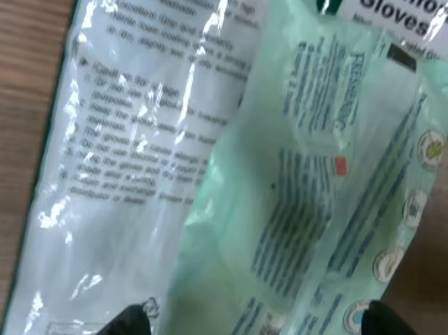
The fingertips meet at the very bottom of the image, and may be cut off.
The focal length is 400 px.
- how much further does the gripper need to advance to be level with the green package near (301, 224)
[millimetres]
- 21 millimetres.
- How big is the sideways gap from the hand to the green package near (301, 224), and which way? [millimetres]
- It comes to 13 millimetres to the right.
